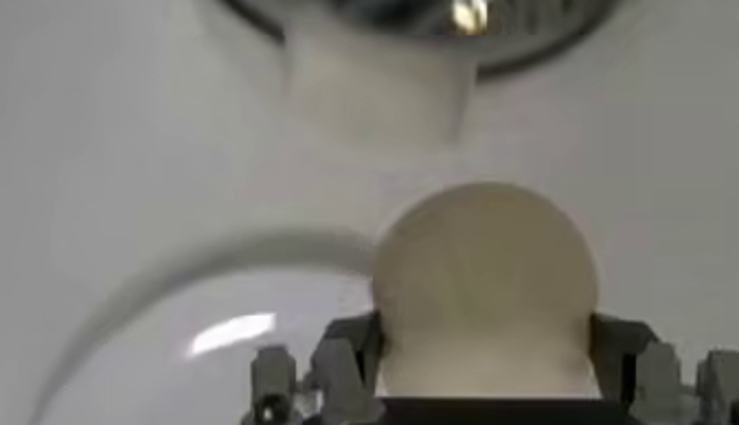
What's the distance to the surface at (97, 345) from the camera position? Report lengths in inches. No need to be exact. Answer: 19 in from the camera.
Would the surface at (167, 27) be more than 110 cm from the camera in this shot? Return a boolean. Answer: False
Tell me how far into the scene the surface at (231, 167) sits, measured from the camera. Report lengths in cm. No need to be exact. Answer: Somewhere near 50 cm.
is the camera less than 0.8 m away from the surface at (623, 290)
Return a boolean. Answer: True
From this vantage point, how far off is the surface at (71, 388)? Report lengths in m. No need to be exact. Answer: Its depth is about 0.48 m.
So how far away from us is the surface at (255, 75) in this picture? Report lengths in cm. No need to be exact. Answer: 51 cm from the camera.
